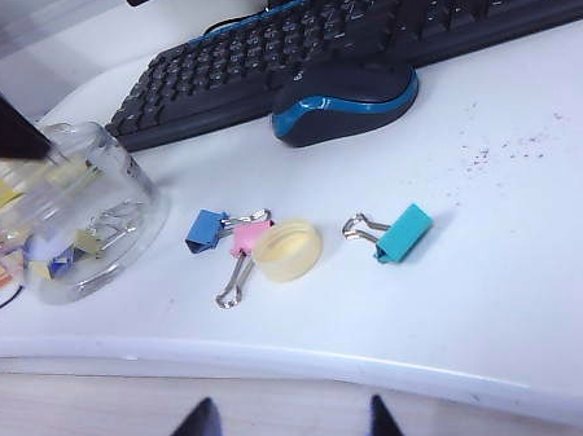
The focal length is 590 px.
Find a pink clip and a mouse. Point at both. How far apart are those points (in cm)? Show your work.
Pink clip: at (248, 232), depth ≈ 30.9 cm
Mouse: at (334, 98), depth ≈ 34.6 cm
Gap in the image plane ≈ 8.7 cm
Depth gap = 34.6 - 30.9 = 3.7 cm
Distance = √(gap in the image plane² + depth gap²) = √(8.7² + 3.7²) = 9.5 cm
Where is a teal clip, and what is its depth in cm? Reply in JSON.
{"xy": [403, 234], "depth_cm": 24.9}
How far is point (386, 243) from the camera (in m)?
0.25
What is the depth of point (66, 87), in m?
0.88
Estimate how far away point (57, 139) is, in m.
0.36
